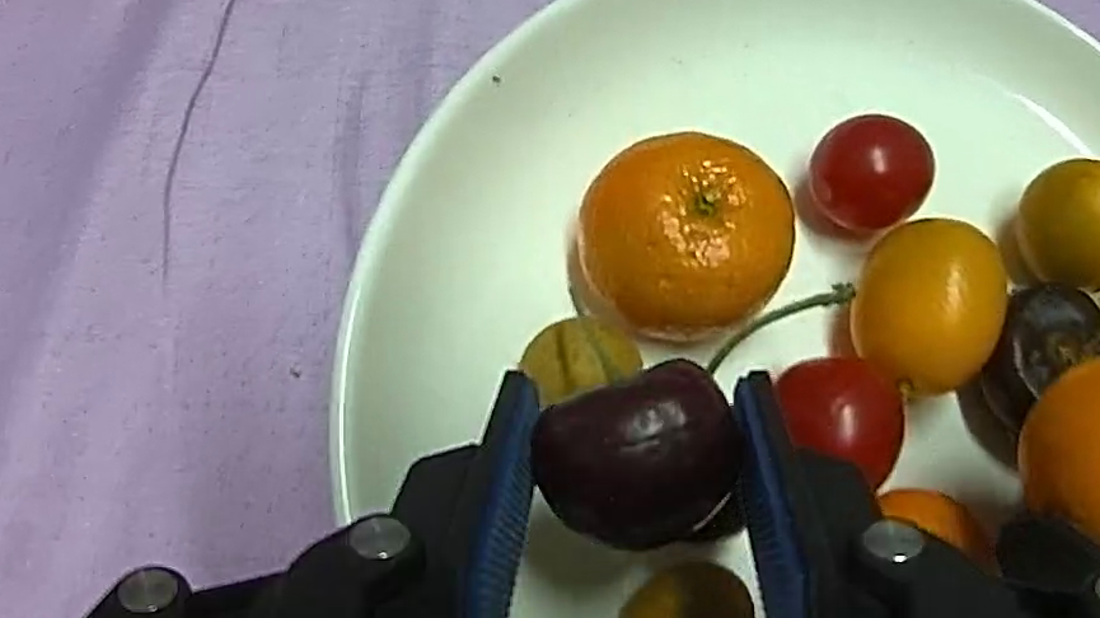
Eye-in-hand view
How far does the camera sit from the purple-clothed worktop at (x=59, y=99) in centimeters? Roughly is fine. About 18 cm.
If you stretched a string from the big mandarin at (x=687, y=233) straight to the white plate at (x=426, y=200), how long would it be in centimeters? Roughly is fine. Straight line: 5 cm.
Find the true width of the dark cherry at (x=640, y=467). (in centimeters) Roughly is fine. It measures about 3 cm.
